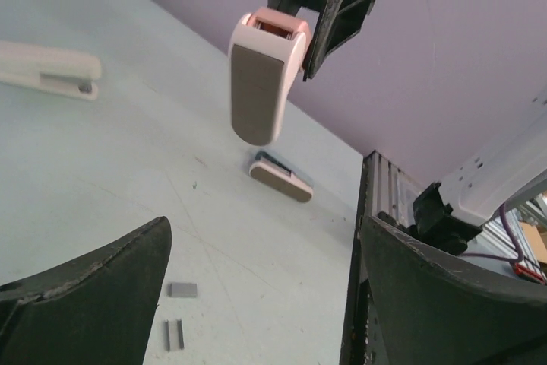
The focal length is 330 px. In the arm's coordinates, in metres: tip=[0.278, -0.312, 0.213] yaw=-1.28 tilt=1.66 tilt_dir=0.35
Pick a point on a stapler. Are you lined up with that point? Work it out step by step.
Stapler: pixel (59, 71)
Where the gripper would land if lowered straight down: (147, 355)
Gap right in the image: about -0.183 m
Gap up in the image: about 0.261 m
Image right, in the arm's axes = (cos(yaw), sin(yaw)) = (cos(-1.28), sin(-1.28)) = (0.287, -0.958)
Image up, in the arm's axes = (-sin(yaw), cos(yaw)) = (0.958, 0.287)
Move = gap right * image right + gap up * image up = -0.183 * (0.287, -0.958) + 0.261 * (0.958, 0.287) = (0.198, 0.250) m
New position = tip + move = (0.278, -0.312) + (0.198, 0.250) = (0.476, -0.062) m
Distance to move = sqrt(0.198^2 + 0.250^2) = 0.319 m
Lined up (within 0.02 m)? 0.319 >= 0.02, so no
